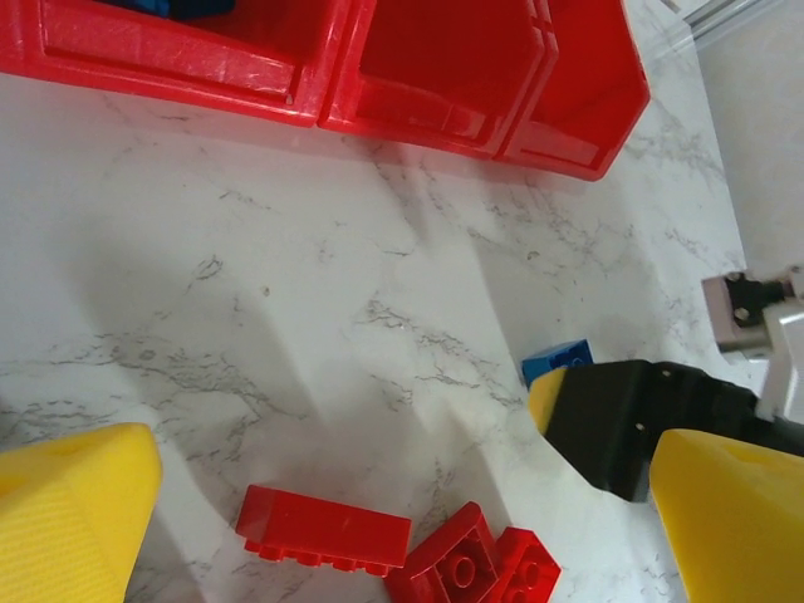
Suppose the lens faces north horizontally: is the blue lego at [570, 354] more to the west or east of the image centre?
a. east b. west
a
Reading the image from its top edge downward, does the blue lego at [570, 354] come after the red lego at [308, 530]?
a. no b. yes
a
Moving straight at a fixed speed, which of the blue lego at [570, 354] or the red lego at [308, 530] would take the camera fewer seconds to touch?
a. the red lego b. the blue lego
a
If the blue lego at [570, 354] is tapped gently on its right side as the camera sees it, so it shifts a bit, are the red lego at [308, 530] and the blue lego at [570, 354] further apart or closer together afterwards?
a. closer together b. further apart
a
